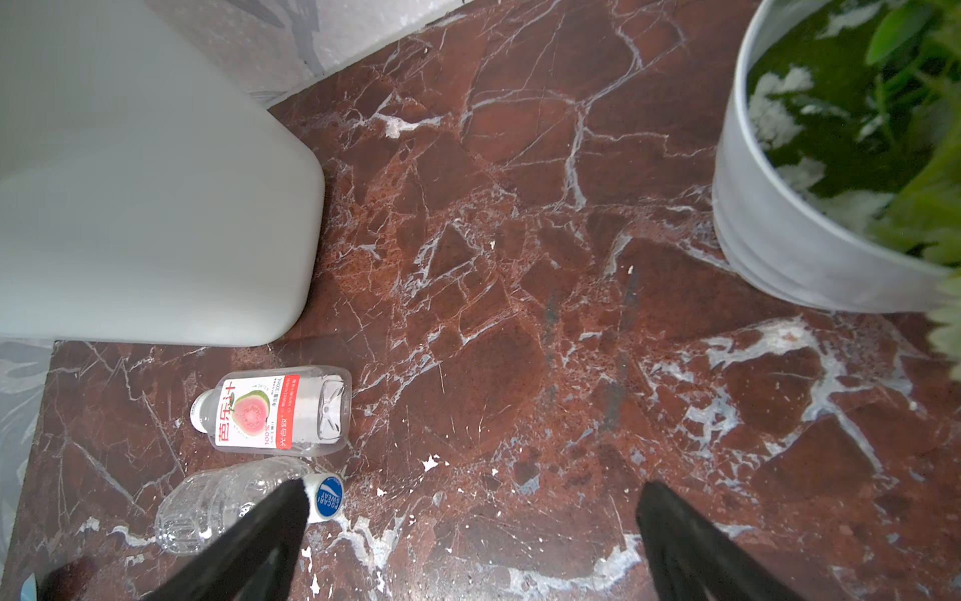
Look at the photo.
Judging by the photo, is the guava-label bottle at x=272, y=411 left of the gripper fingertips or right of them?
Left
Using the flower pot at x=796, y=255 as the anchor, which vertical direction in the image is the guava-label bottle? Answer up or down.
Down
Which horizontal direction does the guava-label bottle take toward the flower pot at x=796, y=255 in this image, right or left?
Right
To place the potted plant at the horizontal centre of the image, should we move it left or right?
Left
Considering only the image's vertical axis, to reach the potted plant, which way does the guava-label bottle need to move?
Up
